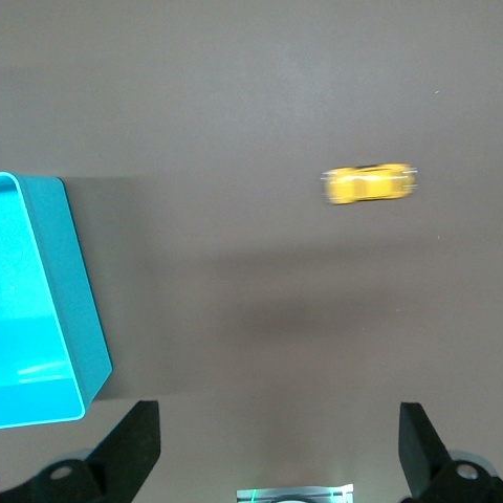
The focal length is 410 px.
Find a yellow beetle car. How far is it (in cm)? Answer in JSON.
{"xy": [372, 182], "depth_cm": 55.0}
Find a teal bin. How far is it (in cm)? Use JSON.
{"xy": [39, 362], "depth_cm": 62.2}
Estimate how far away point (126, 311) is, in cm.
60.0
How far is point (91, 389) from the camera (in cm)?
54.8
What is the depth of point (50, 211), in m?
0.510
